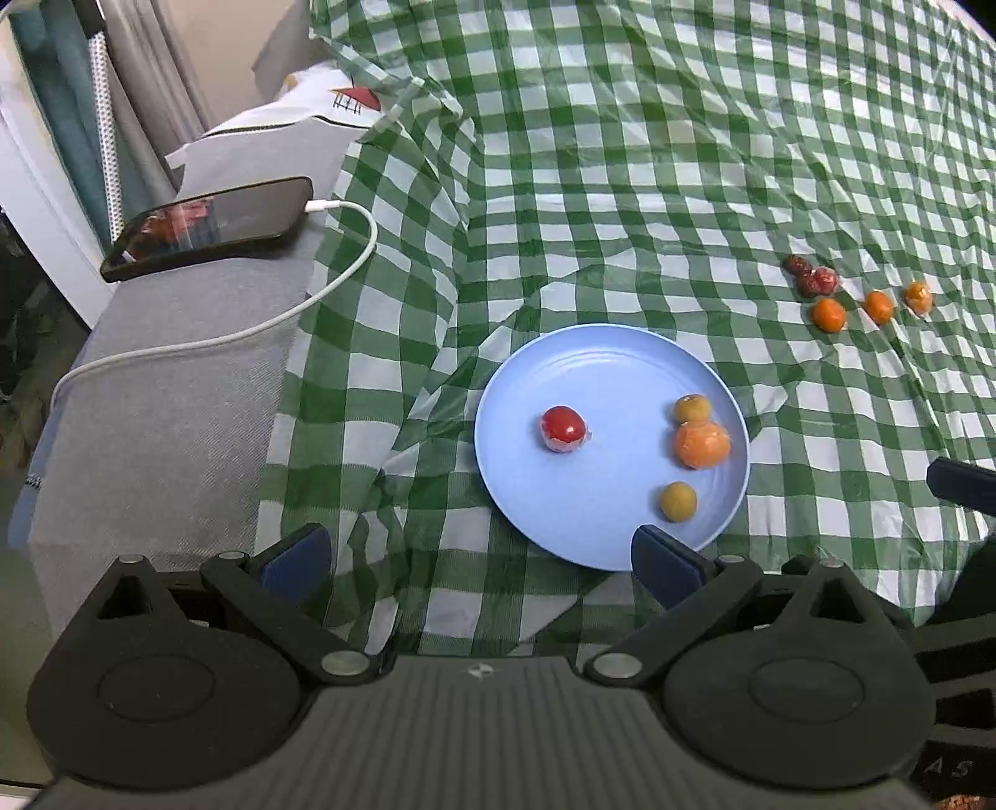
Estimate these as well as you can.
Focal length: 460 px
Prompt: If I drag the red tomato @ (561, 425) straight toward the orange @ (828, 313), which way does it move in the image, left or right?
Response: right

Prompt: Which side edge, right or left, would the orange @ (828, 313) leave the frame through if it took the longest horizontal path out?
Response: left

